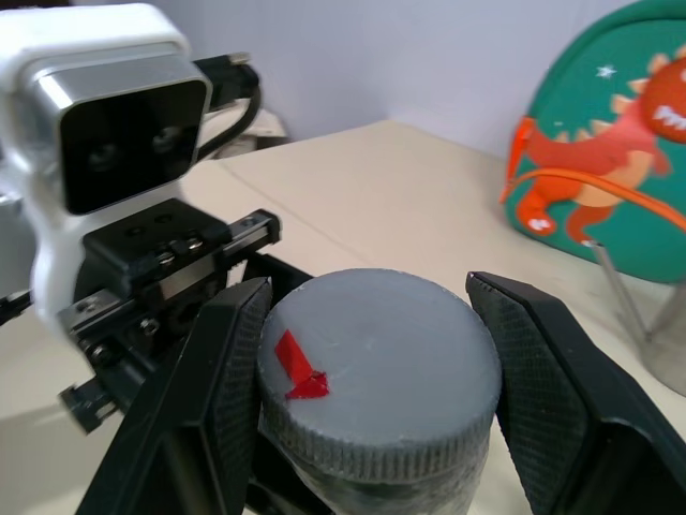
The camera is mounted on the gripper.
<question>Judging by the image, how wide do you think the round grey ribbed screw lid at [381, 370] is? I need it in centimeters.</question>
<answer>4.4 centimeters</answer>
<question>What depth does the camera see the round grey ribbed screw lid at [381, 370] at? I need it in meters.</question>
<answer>0.077 meters</answer>
